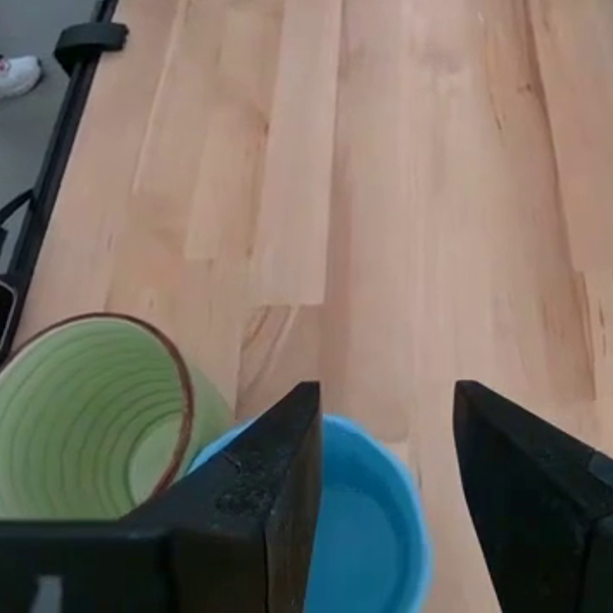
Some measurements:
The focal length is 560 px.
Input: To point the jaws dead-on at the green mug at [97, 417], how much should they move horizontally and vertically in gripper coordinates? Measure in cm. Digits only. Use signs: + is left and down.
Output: +12.1, +7.8
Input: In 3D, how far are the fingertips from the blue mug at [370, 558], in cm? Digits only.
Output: 17.5
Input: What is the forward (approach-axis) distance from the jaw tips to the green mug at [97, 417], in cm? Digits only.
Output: 12.1
